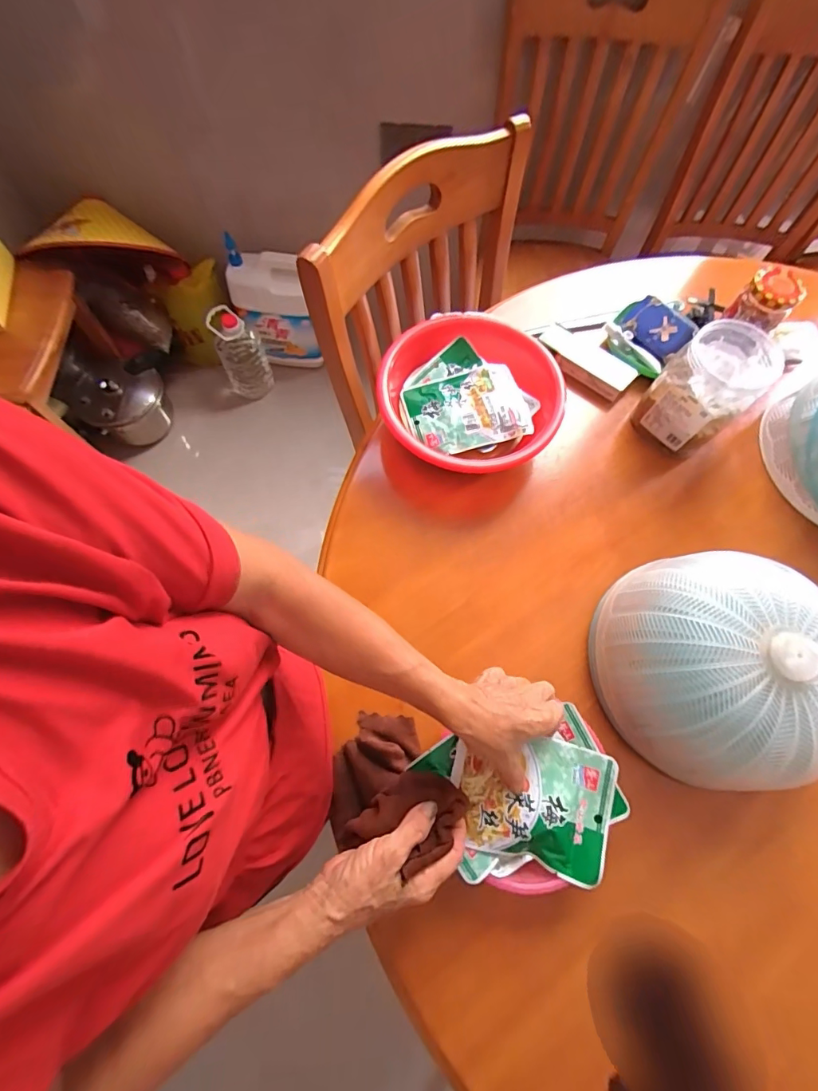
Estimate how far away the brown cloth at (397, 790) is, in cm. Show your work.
Endpoints: (403, 715), (403, 883)
Actual size: about 15.9 cm
Apparent size = 883 - 715 = 168 px
Focal length: about 460 px
Distance = focal length * actual size / apparent size = 460 * 15.9 / 168 = 43.5 cm
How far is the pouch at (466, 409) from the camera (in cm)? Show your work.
Endpoints: (409, 433), (524, 394)
Actual size: about 15.8 cm
Apparent size = sqrt((524 - 409)^2 + (433 - 394)^2) = 121 px
Distance = focal length * actual size / apparent size = 460 * 15.8 / 121 = 60.1 cm
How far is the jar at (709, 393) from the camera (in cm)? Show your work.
Endpoints: (655, 439), (763, 331)
Actual size: about 19.7 cm
Apparent size = sqrt((763 - 655)^2 + (439 - 331)^2) = 153 px
Distance = focal length * actual size / apparent size = 460 * 19.7 / 153 = 59.2 cm
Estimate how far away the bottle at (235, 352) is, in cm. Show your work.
Endpoints: (220, 304), (260, 399)
Actual size: about 31.5 cm
Apparent size = sqrt((260 - 220)^2 + (399 - 304)^2) = 103 px
Distance = focal length * actual size / apparent size = 460 * 31.5 / 103 = 140.7 cm
